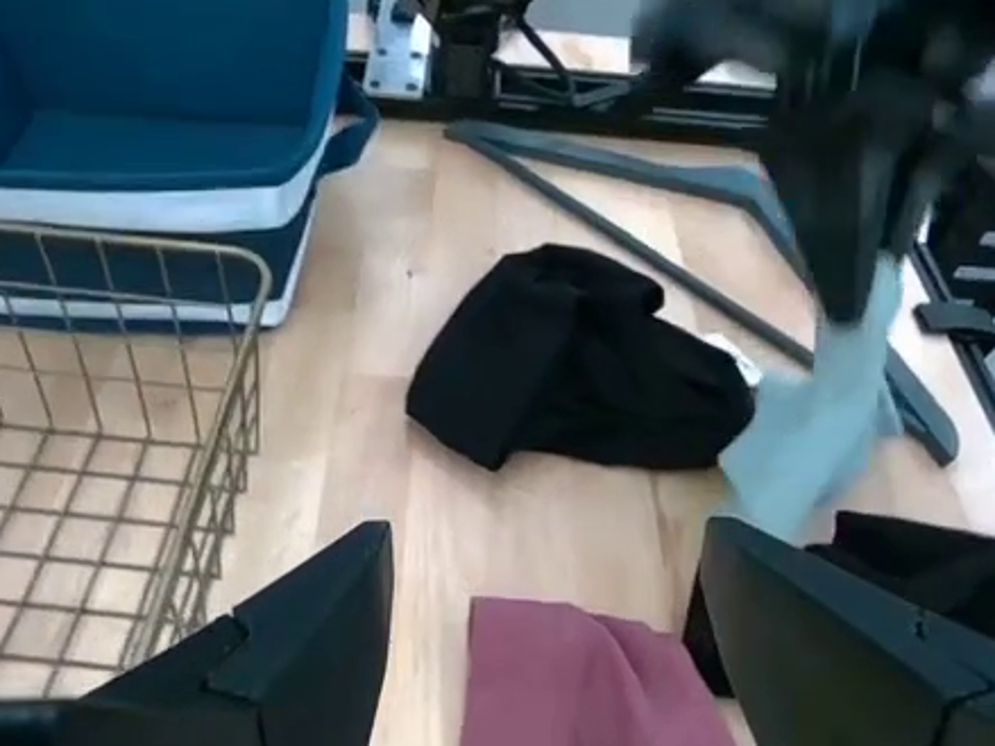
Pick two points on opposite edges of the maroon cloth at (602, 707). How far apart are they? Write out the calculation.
Physical size ≈ 11.0 cm
Opposite edges: (465, 707), (715, 707)
Apparent size = 715 - 465 = 250 px
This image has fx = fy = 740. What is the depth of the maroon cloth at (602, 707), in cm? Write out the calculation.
Depth = focal length * physical size / apparent size = 740 * 11.0 / 250 = 32.6 cm
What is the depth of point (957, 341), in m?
0.518
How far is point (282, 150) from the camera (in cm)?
57.8
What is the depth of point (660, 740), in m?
0.305
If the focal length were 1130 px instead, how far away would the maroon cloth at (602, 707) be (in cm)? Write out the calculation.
Depth = focal length * physical size / apparent size = 1130 * 11.0 / 250 = 49.7 cm
